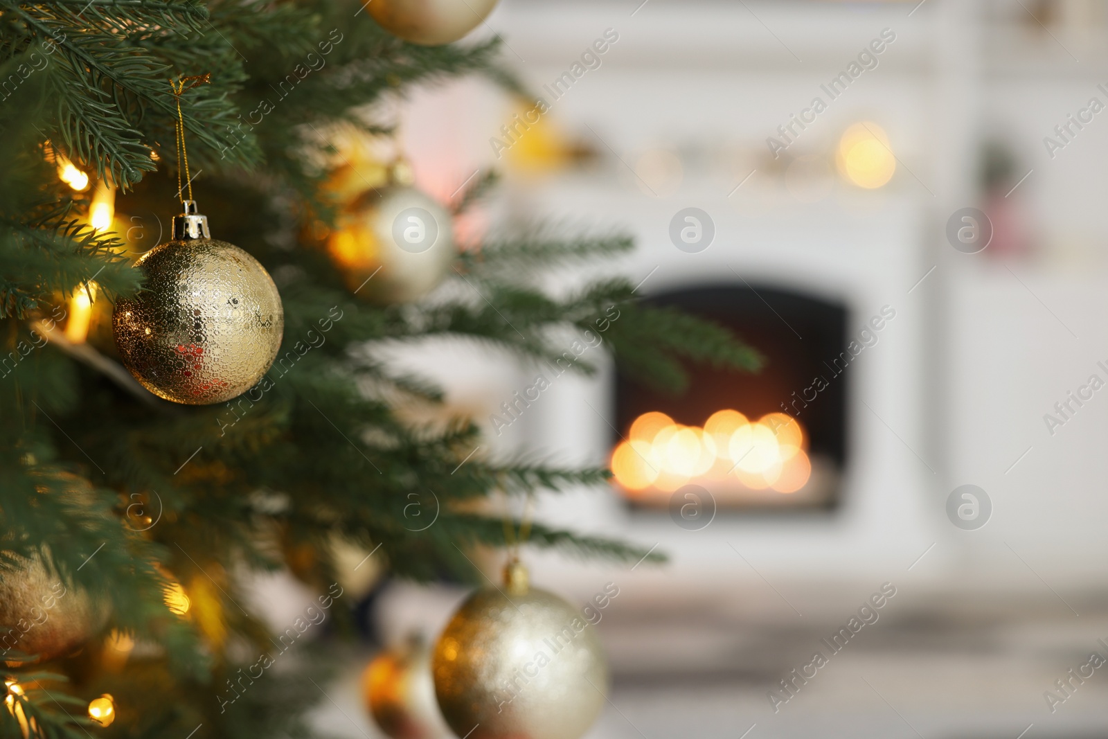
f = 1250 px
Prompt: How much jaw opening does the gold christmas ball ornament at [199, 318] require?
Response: 5.9cm.

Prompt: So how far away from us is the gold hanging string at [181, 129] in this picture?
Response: 43.9cm.

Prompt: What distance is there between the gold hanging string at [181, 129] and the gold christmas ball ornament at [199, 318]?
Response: 6.7cm.

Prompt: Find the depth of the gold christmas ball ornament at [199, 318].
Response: 43.8cm.

